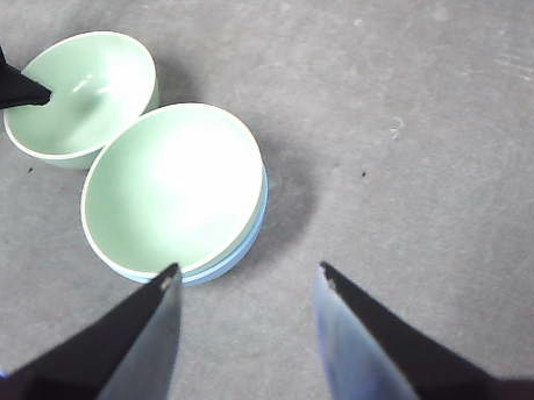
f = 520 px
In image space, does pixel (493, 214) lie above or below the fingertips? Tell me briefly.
In the image, pixel (493, 214) is above the fingertips.

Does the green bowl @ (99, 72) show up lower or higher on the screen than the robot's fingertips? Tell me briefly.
The green bowl @ (99, 72) is higher in the image.

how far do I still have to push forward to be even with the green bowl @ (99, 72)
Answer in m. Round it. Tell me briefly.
The axial distance from the jaws to the green bowl @ (99, 72) is 0.39 metres.

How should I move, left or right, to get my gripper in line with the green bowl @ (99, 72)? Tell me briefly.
In the photo, the green bowl @ (99, 72) is found to the left of the gripper.

